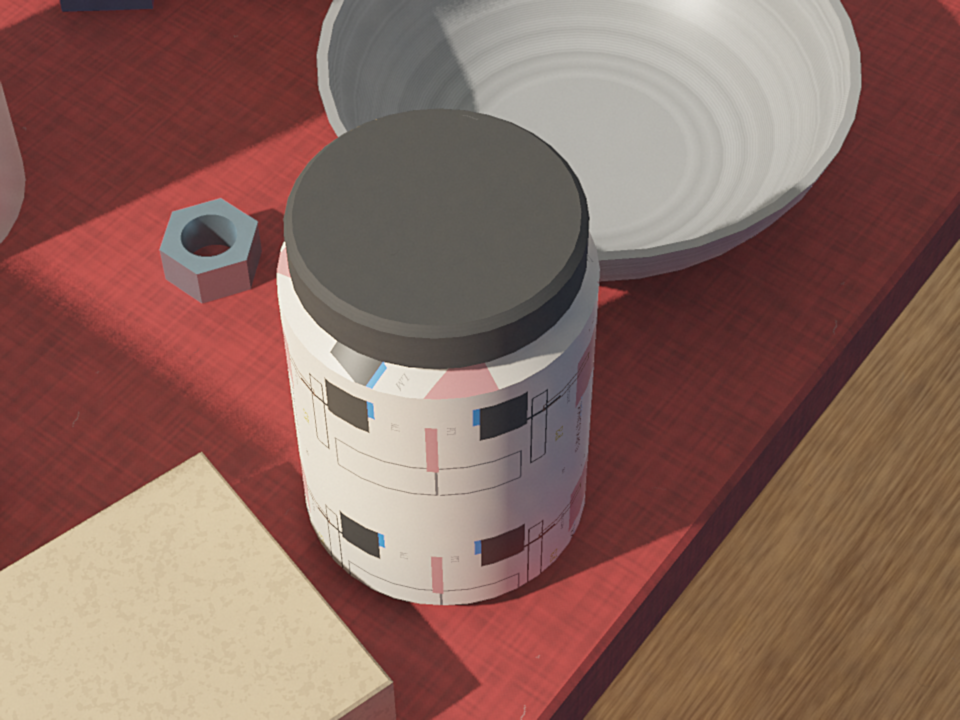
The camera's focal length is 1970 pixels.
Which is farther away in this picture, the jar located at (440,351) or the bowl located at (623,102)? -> bowl
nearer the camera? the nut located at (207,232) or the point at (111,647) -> point at (111,647)
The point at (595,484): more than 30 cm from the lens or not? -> Yes.
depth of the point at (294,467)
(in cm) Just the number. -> 54.0
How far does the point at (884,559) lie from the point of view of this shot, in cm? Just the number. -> 141.0
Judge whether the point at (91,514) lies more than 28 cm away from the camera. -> Yes.
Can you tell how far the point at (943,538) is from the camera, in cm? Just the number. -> 142.0
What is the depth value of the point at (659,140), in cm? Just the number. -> 60.8
